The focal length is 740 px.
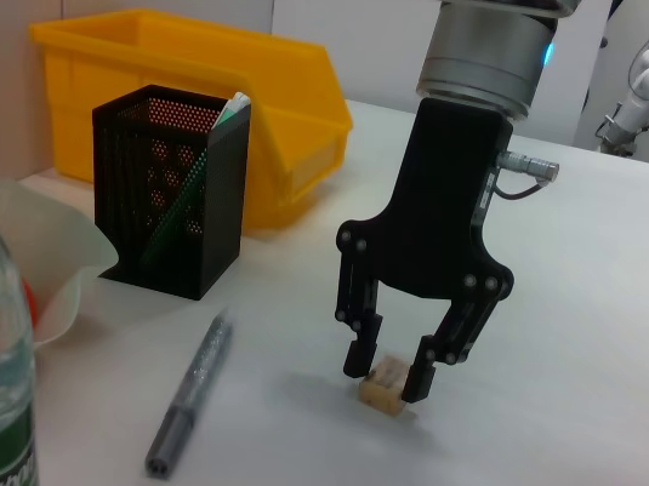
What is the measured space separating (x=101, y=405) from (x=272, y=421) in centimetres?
8.3

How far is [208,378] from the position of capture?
0.378 metres

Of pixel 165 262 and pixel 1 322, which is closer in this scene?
pixel 1 322

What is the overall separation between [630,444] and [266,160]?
28.7 centimetres

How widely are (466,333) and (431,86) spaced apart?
0.113m

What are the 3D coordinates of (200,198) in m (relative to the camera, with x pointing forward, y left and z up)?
(0.427, 0.072, 0.026)

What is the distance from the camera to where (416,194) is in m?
0.327

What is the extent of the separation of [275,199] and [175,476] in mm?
247

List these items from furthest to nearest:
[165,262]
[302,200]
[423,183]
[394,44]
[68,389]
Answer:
1. [394,44]
2. [302,200]
3. [165,262]
4. [68,389]
5. [423,183]

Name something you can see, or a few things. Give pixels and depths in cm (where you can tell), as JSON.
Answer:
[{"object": "tiny tan eraser", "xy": [385, 387], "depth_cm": 38.0}, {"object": "black mesh pen holder", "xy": [174, 189]}]

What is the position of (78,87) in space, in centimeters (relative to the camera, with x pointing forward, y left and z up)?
(55.7, 18.6, 11.7)

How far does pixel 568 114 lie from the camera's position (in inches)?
35.51

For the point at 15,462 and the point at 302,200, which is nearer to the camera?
the point at 15,462

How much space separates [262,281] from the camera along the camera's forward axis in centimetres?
48.9

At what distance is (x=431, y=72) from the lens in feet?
1.061

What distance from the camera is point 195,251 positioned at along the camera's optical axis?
0.442m

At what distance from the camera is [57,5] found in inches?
22.78

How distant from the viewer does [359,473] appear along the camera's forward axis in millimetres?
341
